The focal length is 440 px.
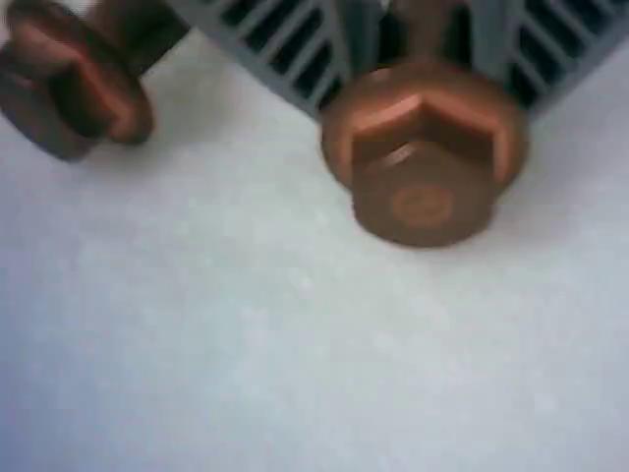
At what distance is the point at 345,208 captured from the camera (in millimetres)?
133

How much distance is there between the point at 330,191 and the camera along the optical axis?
13.0 centimetres

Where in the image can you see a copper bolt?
(424, 158)
